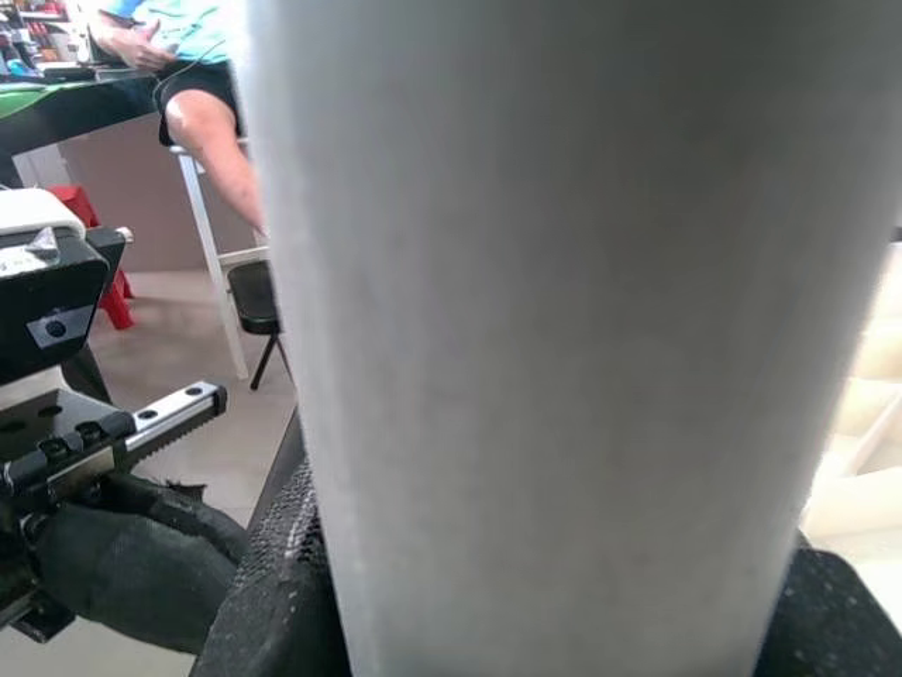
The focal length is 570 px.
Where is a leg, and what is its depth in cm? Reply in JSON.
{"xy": [564, 325], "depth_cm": 4.7}
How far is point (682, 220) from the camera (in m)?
0.04
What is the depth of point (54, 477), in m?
0.15
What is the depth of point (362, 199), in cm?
4.6
